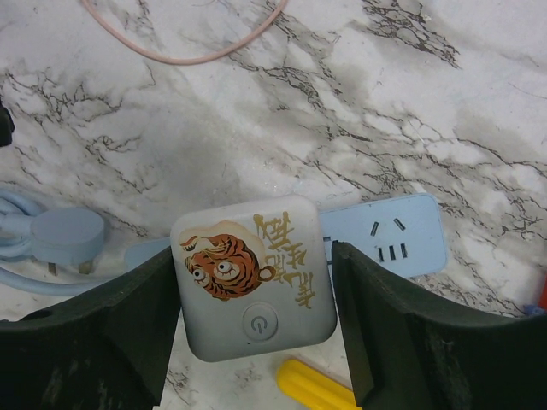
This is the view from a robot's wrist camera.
Sweeping across the picture rightward, which of the light blue power strip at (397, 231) or the plug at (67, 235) gets touched first?
the plug
Sweeping a sheet leftward across the whole view, which ends up covered first: the light blue power strip or the plug?
the light blue power strip
